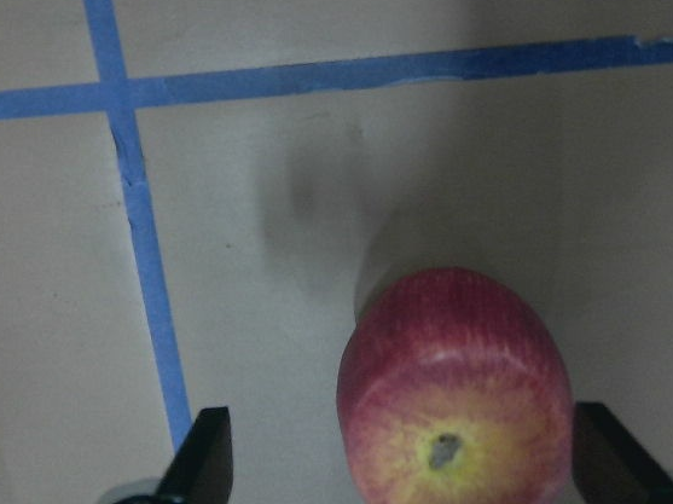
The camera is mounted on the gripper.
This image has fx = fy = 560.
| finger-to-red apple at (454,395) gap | 1.7 cm. |
